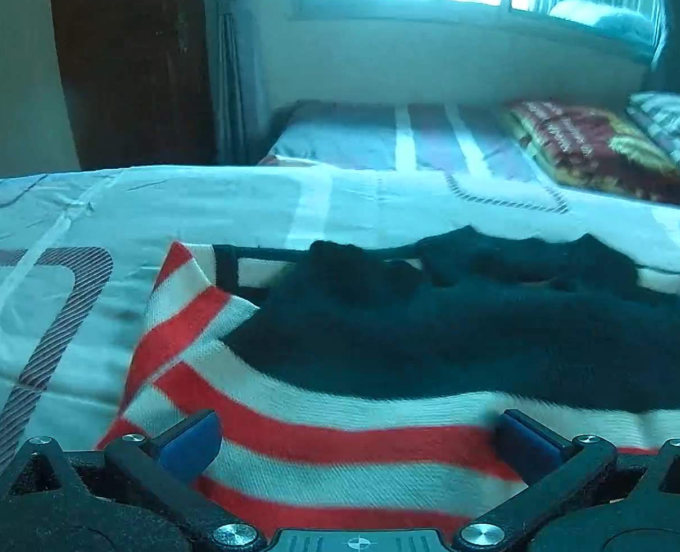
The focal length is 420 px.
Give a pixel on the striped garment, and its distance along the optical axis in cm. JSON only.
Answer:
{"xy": [337, 430], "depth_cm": 15.2}

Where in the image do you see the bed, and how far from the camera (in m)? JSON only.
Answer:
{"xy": [21, 283], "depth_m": 0.257}

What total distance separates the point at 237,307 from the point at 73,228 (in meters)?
0.21

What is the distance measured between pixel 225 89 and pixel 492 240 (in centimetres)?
158.3

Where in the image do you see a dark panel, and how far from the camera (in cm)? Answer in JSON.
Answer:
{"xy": [501, 340], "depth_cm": 18.7}

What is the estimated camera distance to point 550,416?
14.7 cm

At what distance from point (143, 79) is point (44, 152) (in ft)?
2.11

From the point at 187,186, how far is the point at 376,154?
0.89m

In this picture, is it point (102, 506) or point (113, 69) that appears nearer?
point (102, 506)

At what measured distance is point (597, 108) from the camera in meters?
1.31

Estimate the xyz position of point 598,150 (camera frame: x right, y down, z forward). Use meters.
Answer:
(0.725, -0.374, 1.003)

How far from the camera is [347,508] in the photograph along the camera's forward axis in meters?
0.12

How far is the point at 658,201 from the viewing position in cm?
99.8

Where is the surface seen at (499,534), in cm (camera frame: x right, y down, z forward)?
(2.7, 4.3, 5.8)

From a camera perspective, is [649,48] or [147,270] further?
[649,48]

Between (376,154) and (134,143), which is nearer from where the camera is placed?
(376,154)

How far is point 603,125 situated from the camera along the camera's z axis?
114.5 centimetres

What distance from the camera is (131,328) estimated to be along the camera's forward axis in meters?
0.22

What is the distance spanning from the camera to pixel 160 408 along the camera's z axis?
14.9 centimetres

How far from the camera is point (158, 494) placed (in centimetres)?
7.0
